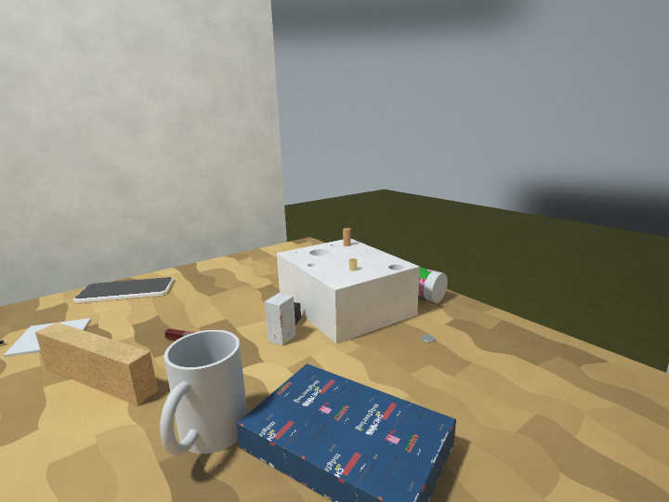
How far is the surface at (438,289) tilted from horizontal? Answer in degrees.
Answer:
90
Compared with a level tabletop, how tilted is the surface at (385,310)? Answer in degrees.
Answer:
90
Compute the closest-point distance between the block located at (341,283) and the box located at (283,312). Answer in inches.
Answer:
1.4
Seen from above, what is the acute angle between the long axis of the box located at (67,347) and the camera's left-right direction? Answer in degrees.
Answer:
26
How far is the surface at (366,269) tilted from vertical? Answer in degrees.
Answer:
90
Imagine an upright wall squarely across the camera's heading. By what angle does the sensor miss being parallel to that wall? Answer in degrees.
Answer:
18
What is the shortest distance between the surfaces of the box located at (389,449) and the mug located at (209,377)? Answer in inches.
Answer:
0.3
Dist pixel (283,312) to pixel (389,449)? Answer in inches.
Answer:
9.5
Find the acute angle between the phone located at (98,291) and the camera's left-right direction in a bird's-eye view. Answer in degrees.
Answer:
10
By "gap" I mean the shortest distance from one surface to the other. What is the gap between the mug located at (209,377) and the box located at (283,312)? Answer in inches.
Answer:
4.7
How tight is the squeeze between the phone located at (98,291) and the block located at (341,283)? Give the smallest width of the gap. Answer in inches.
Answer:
8.1
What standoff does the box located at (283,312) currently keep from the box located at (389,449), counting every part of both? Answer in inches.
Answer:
3.6
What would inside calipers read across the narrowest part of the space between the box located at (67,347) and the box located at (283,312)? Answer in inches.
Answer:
5.8
